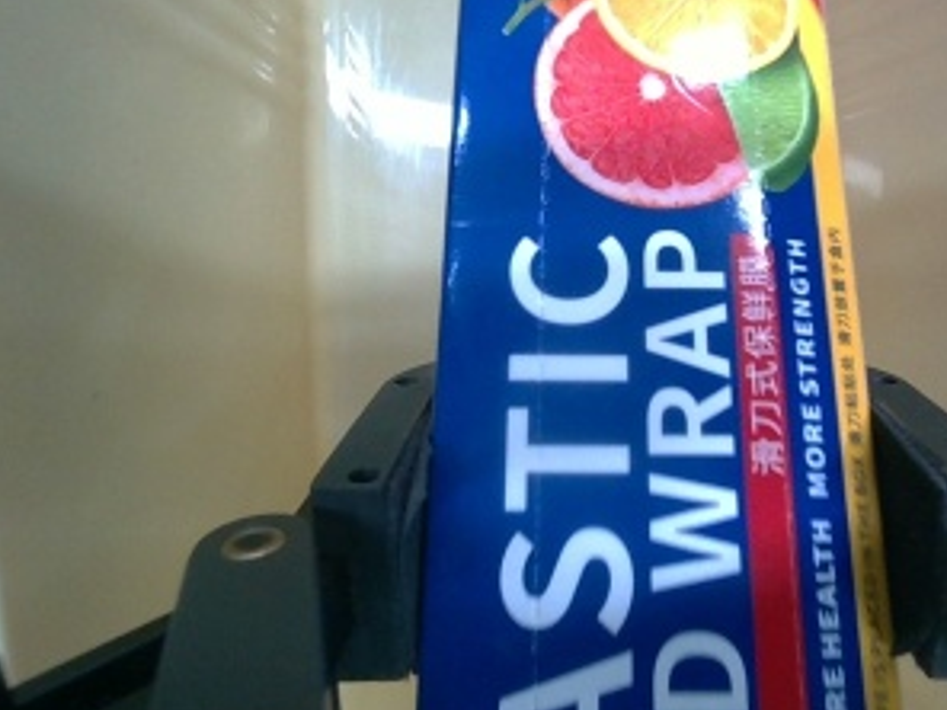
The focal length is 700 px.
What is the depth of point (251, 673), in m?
0.052
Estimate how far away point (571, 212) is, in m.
0.083
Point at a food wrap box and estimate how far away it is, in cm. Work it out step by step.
Pixel: (657, 609)
Endpoints: (439, 367), (865, 367)
Span in pixels = 865 − 439 = 426 px
Real span ≈ 5.0 cm
Distance = focal length × real span ÷ span in pixels = 700 × 5.0 ÷ 426 = 8.2 cm
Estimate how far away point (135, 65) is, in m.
0.112
